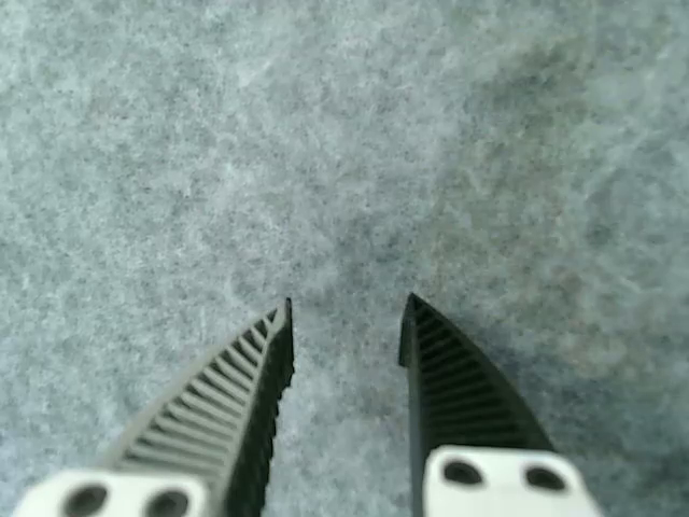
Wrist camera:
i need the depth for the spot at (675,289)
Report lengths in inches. 4.9 inches
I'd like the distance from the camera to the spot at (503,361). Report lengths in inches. 5.2 inches
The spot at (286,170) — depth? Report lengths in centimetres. 13.6 centimetres
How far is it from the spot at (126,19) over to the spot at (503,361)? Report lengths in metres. 0.143 metres
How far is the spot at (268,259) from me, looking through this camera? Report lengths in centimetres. 13.9 centimetres
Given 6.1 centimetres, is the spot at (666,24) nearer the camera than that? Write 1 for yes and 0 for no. 0
